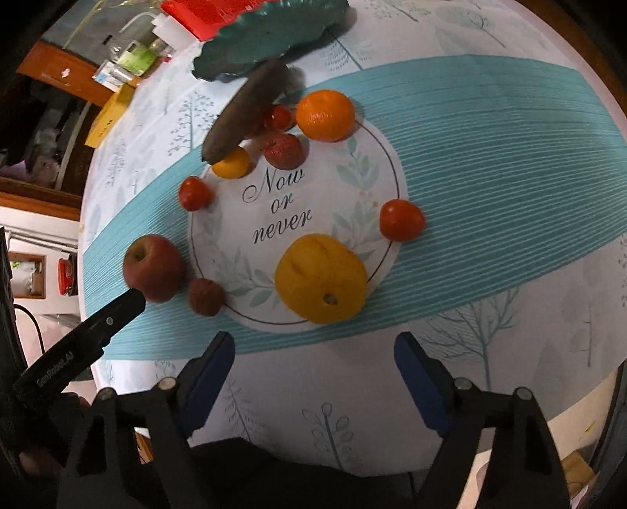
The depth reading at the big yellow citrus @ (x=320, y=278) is 12.3 cm.
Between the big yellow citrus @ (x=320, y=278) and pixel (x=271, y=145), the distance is 11.4 cm.
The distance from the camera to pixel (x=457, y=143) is 14.3 cm.
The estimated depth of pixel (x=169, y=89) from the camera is 28.2 cm.
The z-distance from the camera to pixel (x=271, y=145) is 16.4 cm.
